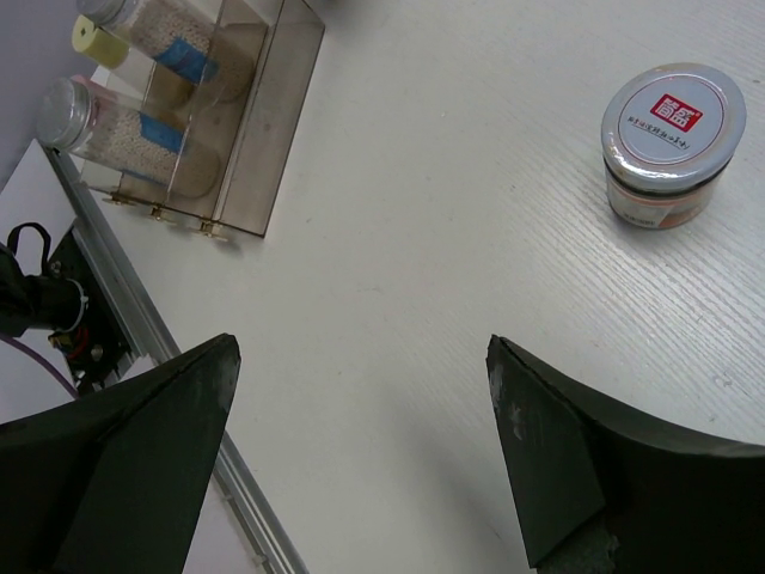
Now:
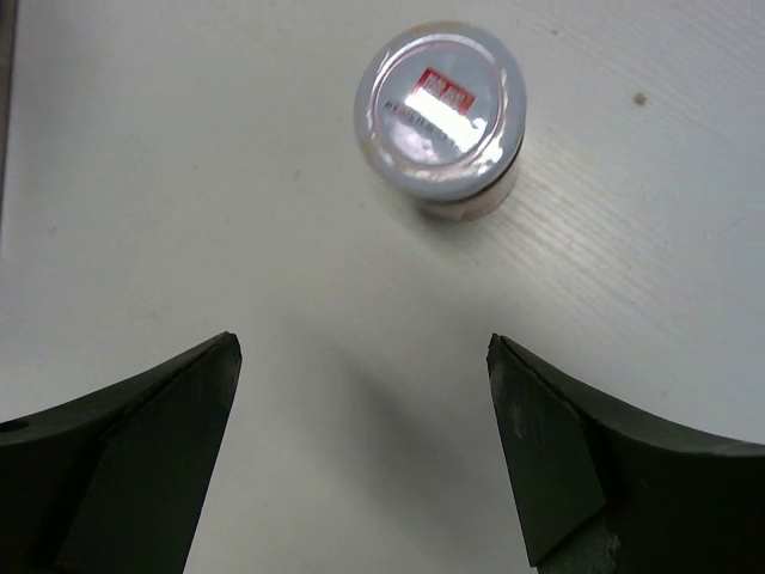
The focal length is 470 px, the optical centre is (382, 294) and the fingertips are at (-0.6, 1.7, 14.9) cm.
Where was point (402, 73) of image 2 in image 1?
[646, 96]
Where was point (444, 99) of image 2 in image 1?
[675, 116]
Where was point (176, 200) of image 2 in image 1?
[409, 202]
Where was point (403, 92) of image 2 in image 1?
[644, 109]
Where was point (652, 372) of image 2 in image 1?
out of view
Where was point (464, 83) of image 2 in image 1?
[694, 105]
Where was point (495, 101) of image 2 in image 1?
[718, 120]
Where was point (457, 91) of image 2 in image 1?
[687, 110]
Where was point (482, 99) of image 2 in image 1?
[708, 117]
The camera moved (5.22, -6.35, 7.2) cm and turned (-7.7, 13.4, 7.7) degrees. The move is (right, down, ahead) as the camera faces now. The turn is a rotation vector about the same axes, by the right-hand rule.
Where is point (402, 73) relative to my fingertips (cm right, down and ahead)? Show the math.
Same point in image 1: (646, 96)
Lens distortion: small
Without the rotation = (646, 96) rotated by (7.7, -13.4, -7.7) degrees = (498, 13)
Parallax in x = 498 − 402 = 96 px
Pixels from centre = 498 − 382 = 116 px
Depth = (focal length × move right − pixels from centre × move ahead) / parallax = (470 × 5.22 − 116 × 7.2) / 96 = (2453.4 − 835.2) / 96 = 1618.2 / 96 = 16.9 cm
Right of the camera = (x − centre x) × depth / focal length = (402 − 382) × 16.9 / 470 = 0.7 cm
Down from the camera = (y − centre y) × depth / focal length = (73 − 294) × 16.9 / 470 = -7.9 cm
From the fingertips = (right, down, depth) − fingertips = (0.7, -7.9, 16.9) − (-0.6, 1.7, 14.9) = (1.3, -9.6, 2.0) cm
Would closing now pinch that exact spot? no
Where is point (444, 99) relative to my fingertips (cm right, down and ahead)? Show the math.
Same point in image 1: (675, 116)
Lens distortion: too large to triangulate
Depth ≈ 16.2 cm
Right of the camera = (x − centre x) × depth / focal length = (444 − 382) × 16.2 / 470 = 2.1 cm
Down from the camera = (y − centre y) × depth / focal length = (99 − 294) × 16.2 / 470 = -6.7 cm
From the fingertips = (right, down, depth) − fingertips = (2.1, -6.7, 16.2) − (-0.6, 1.7, 14.9) = (2.7, -8.4, 1.3) cm
Would closing now pinch that exact spot? no
